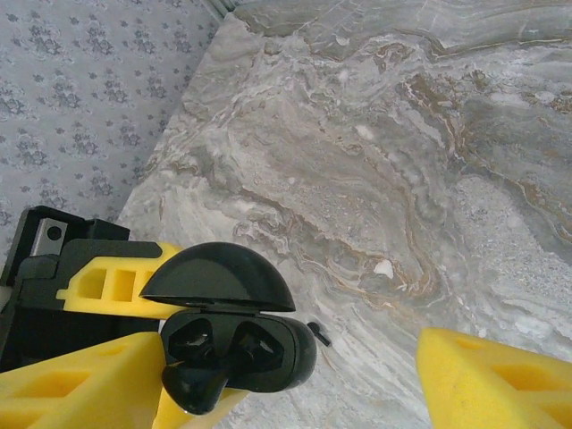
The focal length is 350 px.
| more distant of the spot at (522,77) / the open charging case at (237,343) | spot at (522,77) |
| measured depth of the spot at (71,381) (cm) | 7.2 |
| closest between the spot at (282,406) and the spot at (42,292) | spot at (42,292) |
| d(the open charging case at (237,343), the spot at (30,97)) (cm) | 66.2 |
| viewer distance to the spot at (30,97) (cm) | 56.9 |
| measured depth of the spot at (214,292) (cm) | 9.1 |
